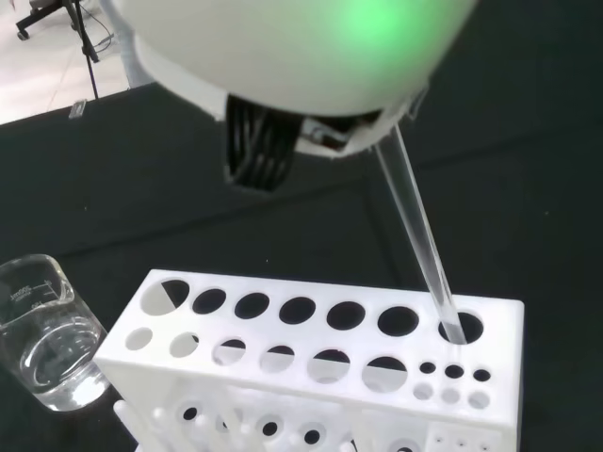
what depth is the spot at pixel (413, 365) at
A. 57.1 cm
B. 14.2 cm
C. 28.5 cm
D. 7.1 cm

C. 28.5 cm

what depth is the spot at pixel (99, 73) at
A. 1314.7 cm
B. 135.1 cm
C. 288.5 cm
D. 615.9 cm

C. 288.5 cm

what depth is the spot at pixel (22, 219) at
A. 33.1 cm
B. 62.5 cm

B. 62.5 cm

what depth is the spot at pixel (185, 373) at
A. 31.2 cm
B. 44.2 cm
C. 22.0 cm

A. 31.2 cm

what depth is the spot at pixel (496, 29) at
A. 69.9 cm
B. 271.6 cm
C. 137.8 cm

A. 69.9 cm

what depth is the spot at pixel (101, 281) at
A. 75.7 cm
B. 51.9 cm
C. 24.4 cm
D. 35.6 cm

B. 51.9 cm

